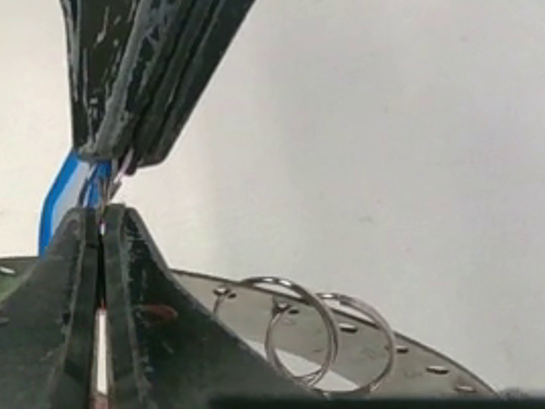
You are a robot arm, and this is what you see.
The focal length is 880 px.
What's the depth to the surface at 151,15? Answer: 0.147 m
Between the surface at 135,135 and the surface at 251,35, what's the distance? Answer: 0.353 m
I need to know: is the surface at 251,35 over 0.4 m from the camera? Answer: Yes
How far off is the surface at 135,135 from whoever took this picture? Answer: 0.160 m
Give the depth of the surface at 114,117 relative to the camera. Answer: 0.156 m
Find out if the surface at 403,322 is farther than 0.25 m from the camera Answer: Yes
Can you tell how far the surface at 462,300 is from the camera? Answer: 0.419 m
how far is it the surface at 114,117 to the surface at 151,15 Answer: 0.020 m
